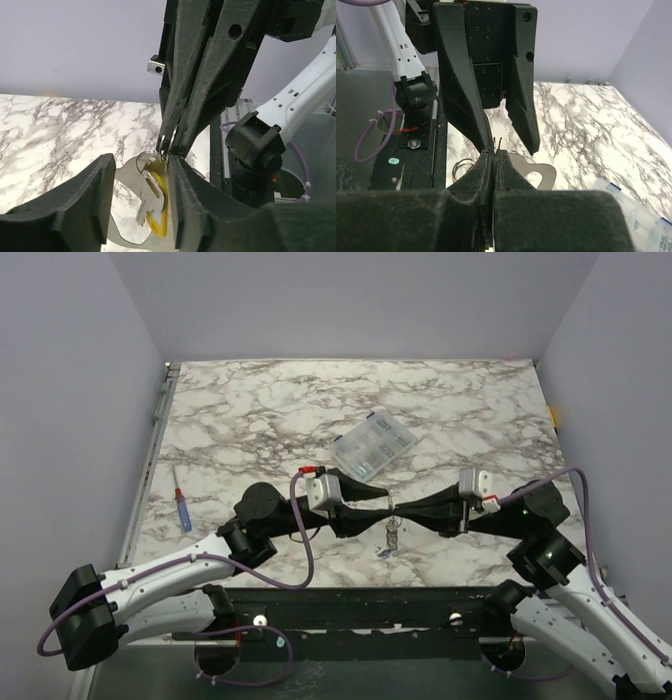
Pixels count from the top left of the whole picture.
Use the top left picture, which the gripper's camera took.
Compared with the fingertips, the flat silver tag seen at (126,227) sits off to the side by 4 cm left.
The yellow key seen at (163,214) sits 4 cm from the gripper's fingertips.
